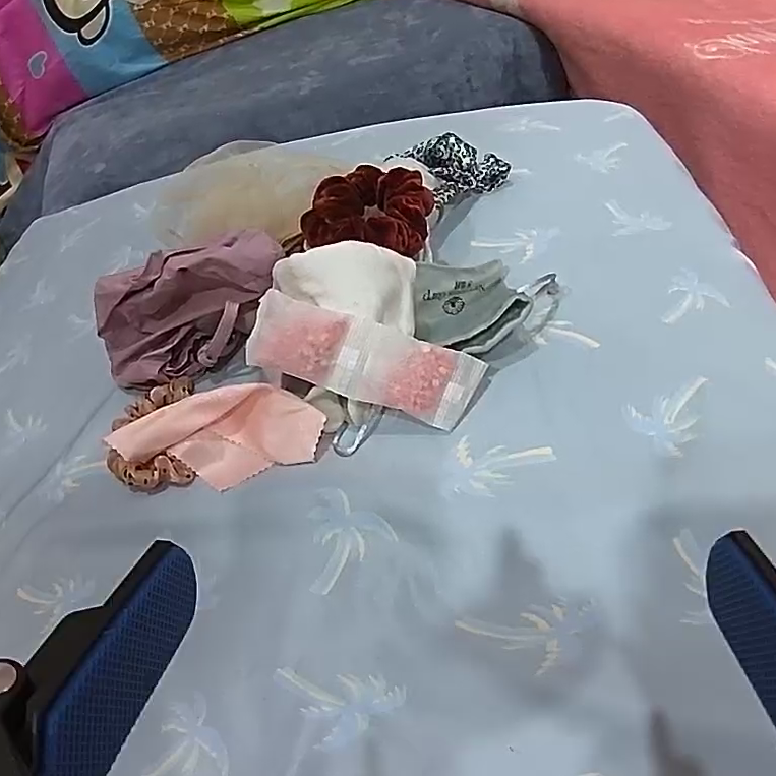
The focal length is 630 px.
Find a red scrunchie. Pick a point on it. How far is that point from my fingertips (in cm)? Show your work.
Where the fingertips would meet: at (451, 524), depth ~ 13.1 cm
Red scrunchie: at (384, 207), depth ~ 36.6 cm
Forward = object depth - fingertip depth = 36.6 - 13.1 = 23.5 cm
Right of the fingertips ~ -4.0 cm
Down from the fingertips ~ -12.6 cm
Distance = sqrt(forward**2 + right**2 + down**2) = sqrt(23.5**2 + (-4.0)**2 + (-12.6)**2) = 27.0 cm
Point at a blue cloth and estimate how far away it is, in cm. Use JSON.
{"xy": [401, 56], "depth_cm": 76.0}
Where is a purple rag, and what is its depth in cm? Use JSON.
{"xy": [170, 317], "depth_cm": 34.9}
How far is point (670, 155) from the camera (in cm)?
47.5
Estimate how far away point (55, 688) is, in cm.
6.4
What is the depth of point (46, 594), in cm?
27.1
